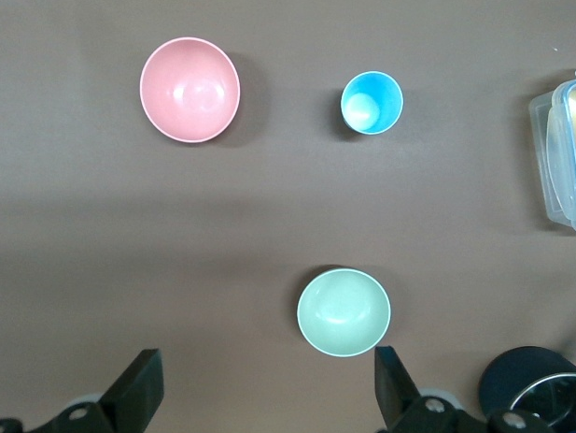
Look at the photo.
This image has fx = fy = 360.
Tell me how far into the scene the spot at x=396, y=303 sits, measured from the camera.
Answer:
57.1 cm
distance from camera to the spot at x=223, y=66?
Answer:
50.3 cm
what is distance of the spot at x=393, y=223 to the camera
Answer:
55.2 cm
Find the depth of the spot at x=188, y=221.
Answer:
56.5 cm
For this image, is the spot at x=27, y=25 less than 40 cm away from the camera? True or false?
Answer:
False
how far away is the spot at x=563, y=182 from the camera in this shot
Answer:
47.8 cm
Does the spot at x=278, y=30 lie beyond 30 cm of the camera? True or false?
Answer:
True
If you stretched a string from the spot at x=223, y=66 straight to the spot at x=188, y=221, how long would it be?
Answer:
23.3 cm
